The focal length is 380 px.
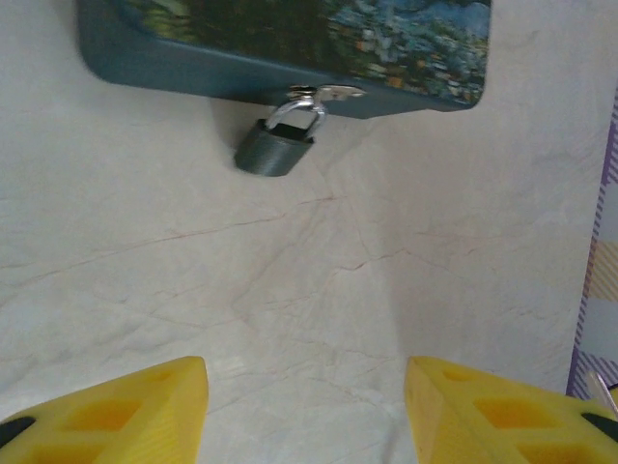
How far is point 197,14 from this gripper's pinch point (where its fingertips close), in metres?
0.10

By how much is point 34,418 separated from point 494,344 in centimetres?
42.2

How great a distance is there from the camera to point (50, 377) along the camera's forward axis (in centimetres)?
15.9

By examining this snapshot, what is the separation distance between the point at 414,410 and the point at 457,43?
0.522 ft

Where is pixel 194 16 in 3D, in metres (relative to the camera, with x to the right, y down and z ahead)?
(-0.030, -0.059, 0.103)

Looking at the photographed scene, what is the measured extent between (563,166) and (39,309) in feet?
1.68

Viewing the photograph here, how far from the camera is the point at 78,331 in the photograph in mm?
164

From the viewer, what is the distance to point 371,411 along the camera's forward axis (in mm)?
289

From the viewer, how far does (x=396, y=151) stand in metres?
0.27

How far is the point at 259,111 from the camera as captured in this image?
200mm

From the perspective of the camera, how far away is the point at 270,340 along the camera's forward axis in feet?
0.74

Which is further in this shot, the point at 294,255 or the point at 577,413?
the point at 294,255

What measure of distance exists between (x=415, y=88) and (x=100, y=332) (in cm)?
17.4

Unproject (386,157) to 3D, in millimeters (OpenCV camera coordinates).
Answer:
(58, -53, 262)

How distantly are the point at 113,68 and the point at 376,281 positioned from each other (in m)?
0.20

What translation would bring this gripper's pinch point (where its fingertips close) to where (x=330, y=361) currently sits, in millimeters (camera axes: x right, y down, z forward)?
(18, 51, 163)

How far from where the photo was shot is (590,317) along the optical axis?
586 mm

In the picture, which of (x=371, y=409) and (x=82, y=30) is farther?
(x=371, y=409)

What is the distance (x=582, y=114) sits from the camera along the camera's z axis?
45.4 cm

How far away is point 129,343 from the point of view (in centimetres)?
17.7

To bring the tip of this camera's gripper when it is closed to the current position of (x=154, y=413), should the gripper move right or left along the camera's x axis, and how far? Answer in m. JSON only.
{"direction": "left", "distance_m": 0.027}

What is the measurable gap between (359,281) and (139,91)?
0.576 feet

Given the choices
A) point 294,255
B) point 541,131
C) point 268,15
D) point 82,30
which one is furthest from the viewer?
point 541,131

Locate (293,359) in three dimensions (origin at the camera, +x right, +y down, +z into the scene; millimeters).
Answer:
(-6, 78, 236)

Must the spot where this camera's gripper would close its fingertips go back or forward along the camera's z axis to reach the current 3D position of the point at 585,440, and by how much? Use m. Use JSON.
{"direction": "back", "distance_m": 0.036}

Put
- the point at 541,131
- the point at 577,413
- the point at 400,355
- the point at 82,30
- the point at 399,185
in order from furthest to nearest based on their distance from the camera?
1. the point at 541,131
2. the point at 400,355
3. the point at 399,185
4. the point at 82,30
5. the point at 577,413

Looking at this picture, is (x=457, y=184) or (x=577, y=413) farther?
(x=457, y=184)
